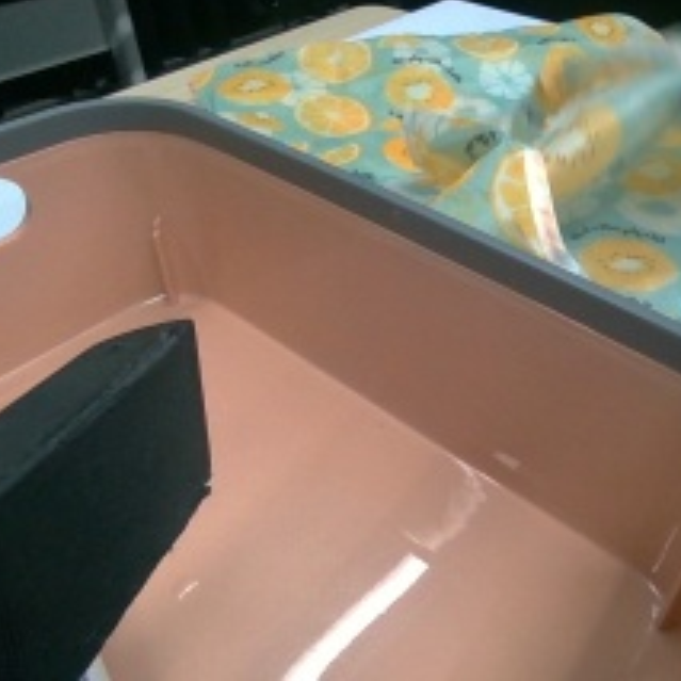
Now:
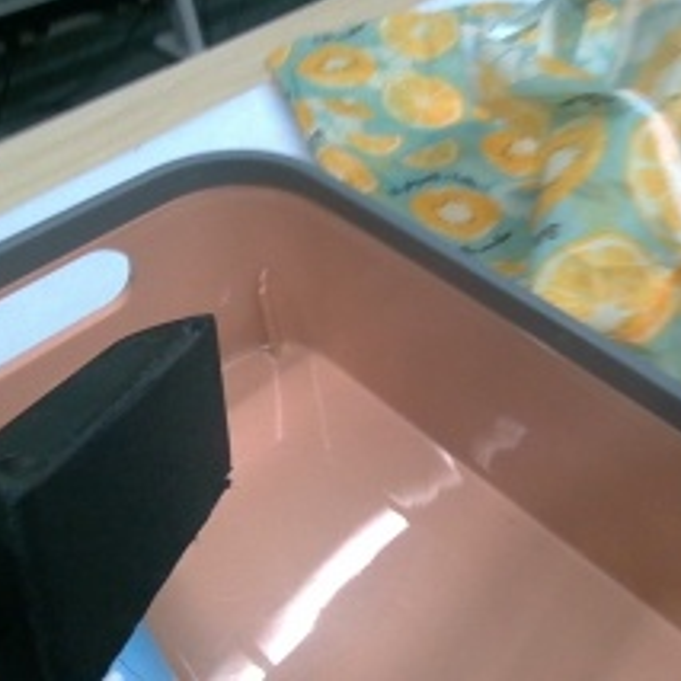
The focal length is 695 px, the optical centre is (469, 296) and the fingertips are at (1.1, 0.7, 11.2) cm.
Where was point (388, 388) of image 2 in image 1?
[291, 335]
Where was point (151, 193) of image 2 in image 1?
[53, 128]
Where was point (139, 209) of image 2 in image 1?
[39, 142]
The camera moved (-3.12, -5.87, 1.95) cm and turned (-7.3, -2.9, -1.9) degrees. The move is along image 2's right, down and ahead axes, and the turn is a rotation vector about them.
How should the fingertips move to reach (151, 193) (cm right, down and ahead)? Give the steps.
Match in image 1: (53, 128)
Lens distortion: small
Corrected for the turn = (53, 128) rotated by (7.3, 2.9, 1.9) degrees = (91, 24)
Shift in y = 24 - 193 = -169 px
Pixels from centre = 24 - 296 = -272 px
Depth = (focal length * move down - pixels from centre * move ahead) / shift = (695 * (-5.87) - (-272) * 1.95) / (-169) = (-4079.65 - (-530.4)) / (-169) = -3549.25 / (-169) = 21.0 cm
Right of the camera = (x - centre x) * depth / focal length = (151 - 469) * 21.0 / 695 = -9.6 cm
Down from the camera = (y - centre y) * depth / focal length = (193 - 296) * 21.0 / 695 = -3.1 cm
Offset = (right, down, depth) - fingertips = (-9.6, -3.1, 21.0) - (1.1, 0.7, 11.2) = (-10.7, -3.8, 9.8) cm
Between the fingers? no
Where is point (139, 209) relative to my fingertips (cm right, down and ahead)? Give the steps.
Match in image 1: (39, 142)
Lens distortion: small
Corrected for the turn = (39, 142) rotated by (7.3, 2.9, 1.9) degrees = (78, 38)
Shift in y = 38 - 209 = -171 px
Pixels from centre = 38 - 296 = -258 px
Depth = (focal length * move down - pixels from centre * move ahead) / shift = (695 * (-5.87) - (-258) * 1.95) / (-171) = (-4079.65 - (-503.1)) / (-171) = -3576.55 / (-171) = 20.9 cm
Right of the camera = (x - centre x) * depth / focal length = (139 - 469) * 20.9 / 695 = -9.9 cm
Down from the camera = (y - centre y) * depth / focal length = (209 - 296) * 20.9 / 695 = -2.6 cm
Offset = (right, down, depth) - fingertips = (-9.9, -2.6, 20.9) - (1.1, 0.7, 11.2) = (-11.0, -3.3, 9.7) cm
Between the fingers? no
